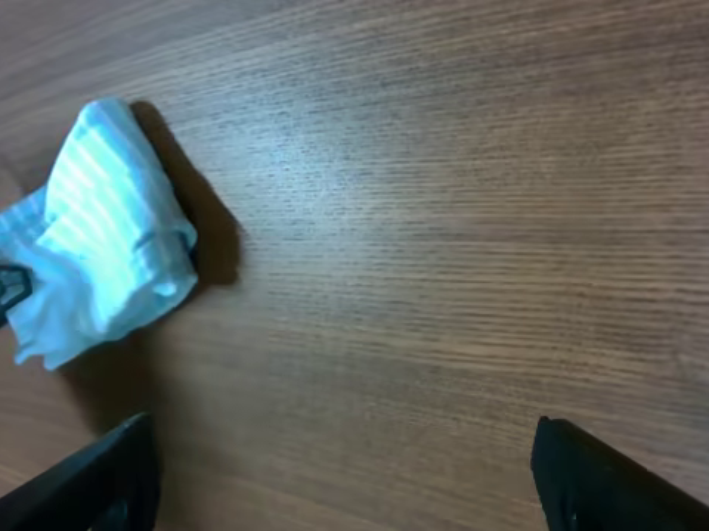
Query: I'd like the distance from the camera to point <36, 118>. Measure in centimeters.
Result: About 30.3 centimeters
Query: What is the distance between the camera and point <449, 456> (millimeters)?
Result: About 201 millimeters
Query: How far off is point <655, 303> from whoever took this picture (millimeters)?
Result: About 157 millimeters
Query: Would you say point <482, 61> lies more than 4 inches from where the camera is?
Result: Yes
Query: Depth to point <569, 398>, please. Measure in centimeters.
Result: About 17.4 centimeters
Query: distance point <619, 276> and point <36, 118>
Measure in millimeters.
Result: About 338 millimeters
